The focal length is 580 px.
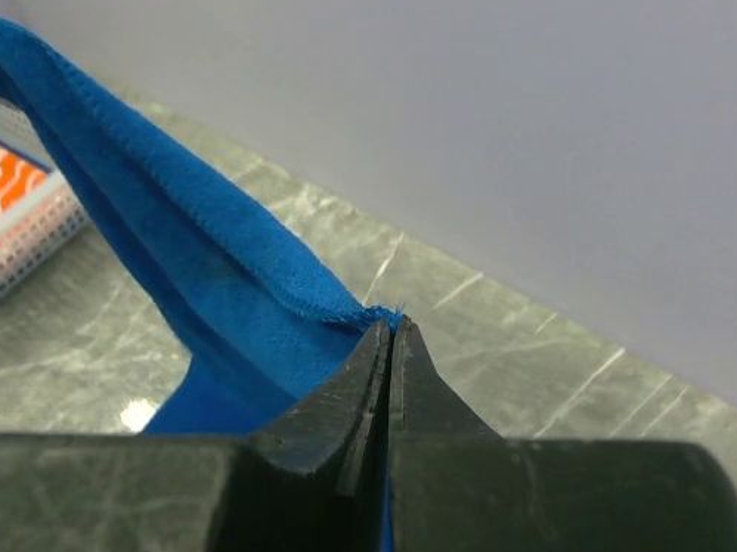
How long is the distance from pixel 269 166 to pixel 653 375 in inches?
17.81

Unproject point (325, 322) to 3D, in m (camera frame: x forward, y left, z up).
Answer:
(0.184, 0.013, -0.014)

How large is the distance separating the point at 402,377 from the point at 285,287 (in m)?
0.102

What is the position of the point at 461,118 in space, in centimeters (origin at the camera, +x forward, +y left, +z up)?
(44.2, -7.2, 12.1)

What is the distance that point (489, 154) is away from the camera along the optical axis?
452 millimetres

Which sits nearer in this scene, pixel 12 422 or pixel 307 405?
pixel 307 405

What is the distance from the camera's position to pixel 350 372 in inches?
4.23

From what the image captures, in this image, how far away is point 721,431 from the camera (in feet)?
1.558

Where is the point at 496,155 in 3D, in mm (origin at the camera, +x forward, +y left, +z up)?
(446, -101, 94)

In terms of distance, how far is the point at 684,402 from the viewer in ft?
1.608

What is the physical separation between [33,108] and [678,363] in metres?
0.502

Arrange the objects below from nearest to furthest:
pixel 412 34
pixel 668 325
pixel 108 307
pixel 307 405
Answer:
pixel 307 405 → pixel 412 34 → pixel 668 325 → pixel 108 307

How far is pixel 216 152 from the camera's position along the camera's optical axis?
67.5 centimetres

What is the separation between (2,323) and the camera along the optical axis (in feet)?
1.858

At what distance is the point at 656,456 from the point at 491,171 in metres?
0.451

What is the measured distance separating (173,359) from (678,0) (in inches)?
18.63

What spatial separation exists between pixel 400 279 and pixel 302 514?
1.721 feet

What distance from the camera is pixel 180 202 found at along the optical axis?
231 millimetres

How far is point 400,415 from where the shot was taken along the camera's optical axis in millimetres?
86

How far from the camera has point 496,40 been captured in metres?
0.369

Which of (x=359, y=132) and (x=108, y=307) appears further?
(x=108, y=307)

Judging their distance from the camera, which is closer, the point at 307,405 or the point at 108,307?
the point at 307,405

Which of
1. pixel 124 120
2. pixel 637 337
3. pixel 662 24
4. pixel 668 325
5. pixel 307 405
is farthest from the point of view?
pixel 637 337
